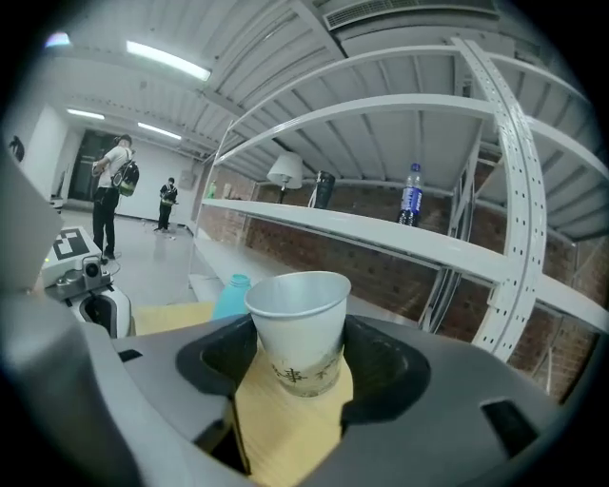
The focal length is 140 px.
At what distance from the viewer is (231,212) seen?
7.178ft

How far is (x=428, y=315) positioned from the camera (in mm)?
547

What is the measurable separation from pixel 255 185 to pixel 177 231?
3.670 meters

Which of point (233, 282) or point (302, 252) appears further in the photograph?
point (302, 252)

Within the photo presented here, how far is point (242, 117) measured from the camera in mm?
1006

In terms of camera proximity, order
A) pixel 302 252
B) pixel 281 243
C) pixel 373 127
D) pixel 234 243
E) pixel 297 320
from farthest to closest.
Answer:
pixel 234 243 → pixel 281 243 → pixel 302 252 → pixel 373 127 → pixel 297 320

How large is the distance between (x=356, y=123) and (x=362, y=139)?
0.103m

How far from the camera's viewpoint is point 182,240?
2.954m

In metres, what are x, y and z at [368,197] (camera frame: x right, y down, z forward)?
(0.479, -0.338, 0.942)

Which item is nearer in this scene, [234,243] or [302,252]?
[302,252]

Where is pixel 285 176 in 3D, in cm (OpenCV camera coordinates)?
(-9.1, -40.0, 79.0)

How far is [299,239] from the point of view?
128.1 cm

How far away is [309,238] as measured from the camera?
1213mm

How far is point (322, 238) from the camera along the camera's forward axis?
44.91 inches

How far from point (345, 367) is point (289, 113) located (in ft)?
4.718

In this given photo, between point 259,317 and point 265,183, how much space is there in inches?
69.49

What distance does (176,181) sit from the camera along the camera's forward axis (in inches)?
147.89
